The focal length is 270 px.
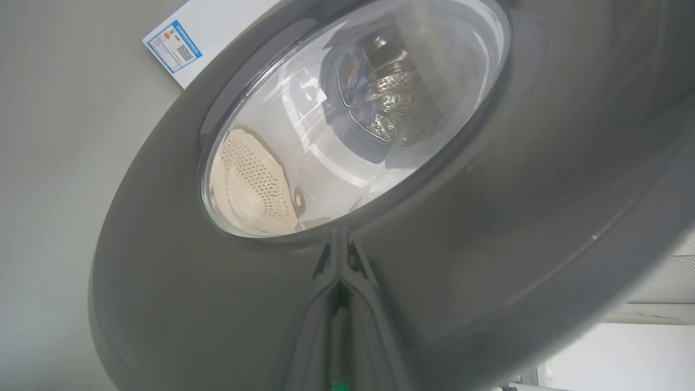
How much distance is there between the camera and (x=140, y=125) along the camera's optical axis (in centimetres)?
53.2

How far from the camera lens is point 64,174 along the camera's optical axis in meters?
0.412

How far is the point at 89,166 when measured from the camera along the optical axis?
0.446 m

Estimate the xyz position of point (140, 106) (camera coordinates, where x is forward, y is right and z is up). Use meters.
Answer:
(0.536, -0.436, 0.219)

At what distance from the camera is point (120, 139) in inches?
19.54

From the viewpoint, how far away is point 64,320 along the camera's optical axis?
38.3 centimetres

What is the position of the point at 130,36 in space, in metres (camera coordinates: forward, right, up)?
(0.492, -0.428, 0.342)

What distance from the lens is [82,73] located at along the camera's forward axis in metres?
0.451

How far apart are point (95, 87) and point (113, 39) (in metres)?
0.111

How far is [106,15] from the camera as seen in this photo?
1.593 feet

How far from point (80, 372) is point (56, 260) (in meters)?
0.178

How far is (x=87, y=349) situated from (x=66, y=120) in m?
0.382

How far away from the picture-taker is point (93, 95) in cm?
46.3

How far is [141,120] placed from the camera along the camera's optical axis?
535mm

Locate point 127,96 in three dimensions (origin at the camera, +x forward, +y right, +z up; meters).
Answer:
(0.516, -0.449, 0.231)
